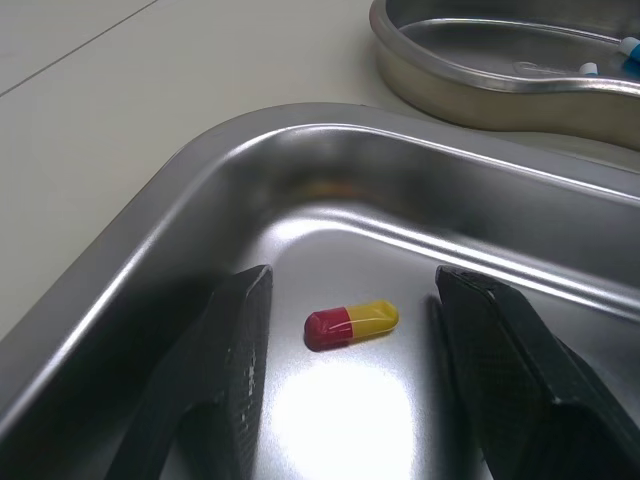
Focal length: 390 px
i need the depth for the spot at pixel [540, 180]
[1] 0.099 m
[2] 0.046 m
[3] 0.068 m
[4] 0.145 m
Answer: [1] 0.099 m
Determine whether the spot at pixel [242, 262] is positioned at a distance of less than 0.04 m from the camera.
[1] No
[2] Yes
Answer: [1] No
